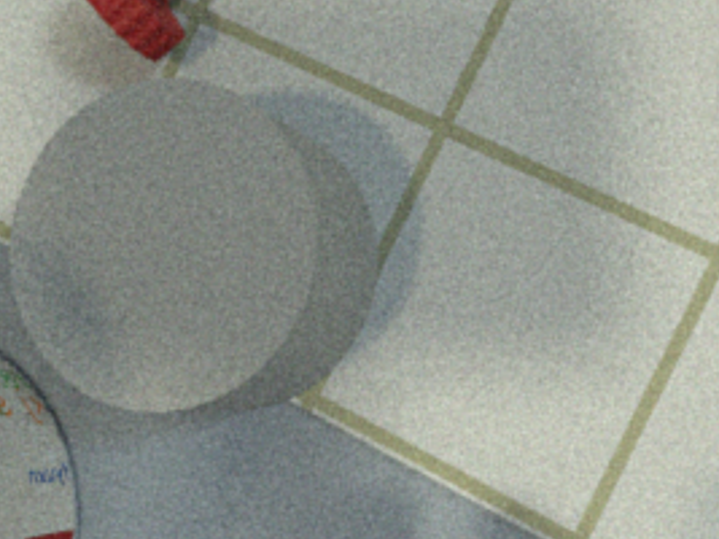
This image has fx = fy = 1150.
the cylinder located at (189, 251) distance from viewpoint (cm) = 16.2
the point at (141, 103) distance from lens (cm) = 16.7
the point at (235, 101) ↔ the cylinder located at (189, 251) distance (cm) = 2.2
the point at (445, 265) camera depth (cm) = 17.8
